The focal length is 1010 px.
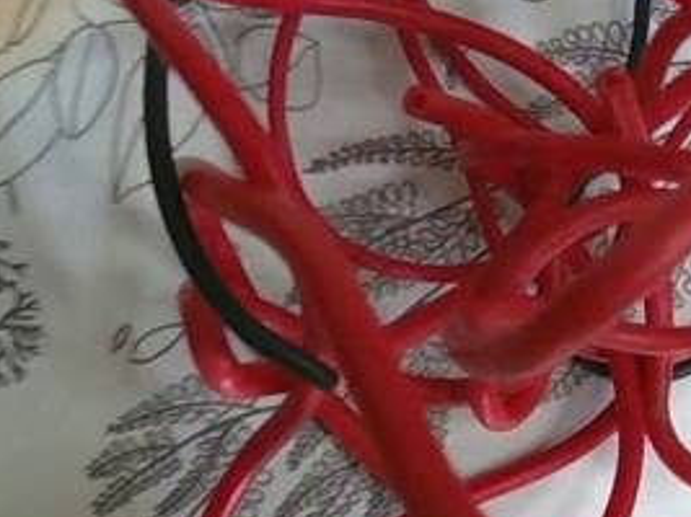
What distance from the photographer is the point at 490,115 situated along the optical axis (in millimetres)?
106

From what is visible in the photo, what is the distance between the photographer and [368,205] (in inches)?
4.18

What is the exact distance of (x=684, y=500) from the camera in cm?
11.3

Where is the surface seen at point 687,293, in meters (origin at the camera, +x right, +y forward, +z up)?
(0.040, 0.115, -0.004)

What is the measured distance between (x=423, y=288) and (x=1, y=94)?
0.046m

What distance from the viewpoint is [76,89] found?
99mm

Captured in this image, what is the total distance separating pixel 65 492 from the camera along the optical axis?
0.095 metres

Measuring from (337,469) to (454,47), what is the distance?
0.046 metres

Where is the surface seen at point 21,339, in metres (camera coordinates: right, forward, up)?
(-0.030, 0.096, -0.008)

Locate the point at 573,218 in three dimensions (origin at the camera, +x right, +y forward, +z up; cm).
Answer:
(2.2, 9.5, 0.4)

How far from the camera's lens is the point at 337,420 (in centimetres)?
10.2

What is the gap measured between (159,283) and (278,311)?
12mm

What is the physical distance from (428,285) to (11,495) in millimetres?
46

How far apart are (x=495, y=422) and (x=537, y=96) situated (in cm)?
3.7

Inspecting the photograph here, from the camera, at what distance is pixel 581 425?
0.110m

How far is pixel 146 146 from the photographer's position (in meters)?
0.100

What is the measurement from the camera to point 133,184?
10.0cm
